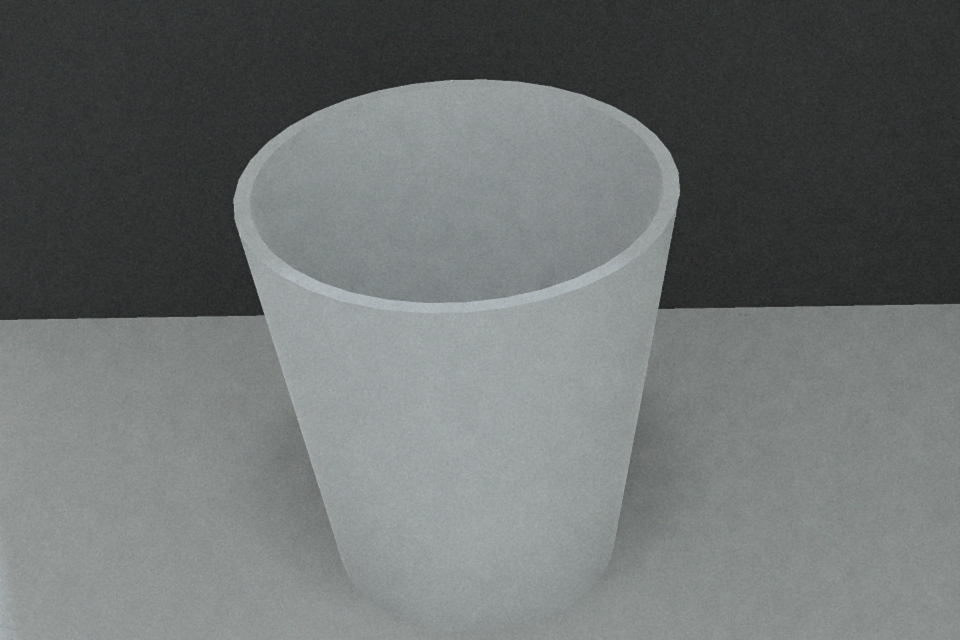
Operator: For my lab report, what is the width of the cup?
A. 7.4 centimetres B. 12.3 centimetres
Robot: A
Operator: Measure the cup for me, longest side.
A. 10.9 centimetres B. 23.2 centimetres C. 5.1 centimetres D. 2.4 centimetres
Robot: A
